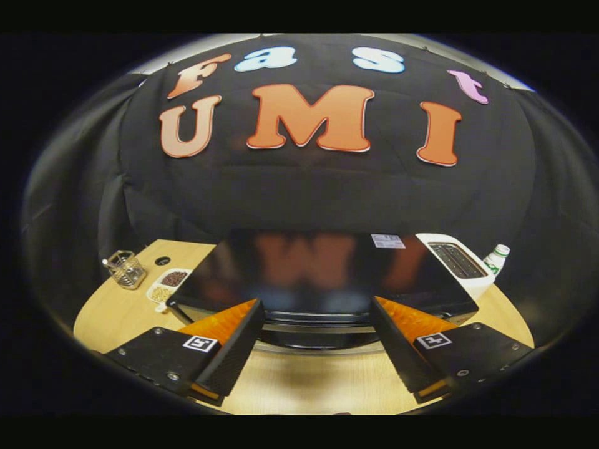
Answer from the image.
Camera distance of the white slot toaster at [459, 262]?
14.0 in
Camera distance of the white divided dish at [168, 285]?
17.0 in
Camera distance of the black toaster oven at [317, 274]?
9.8 in
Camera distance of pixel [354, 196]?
25.6 in
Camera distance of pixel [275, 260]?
11.0 in
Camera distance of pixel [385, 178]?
23.8 in
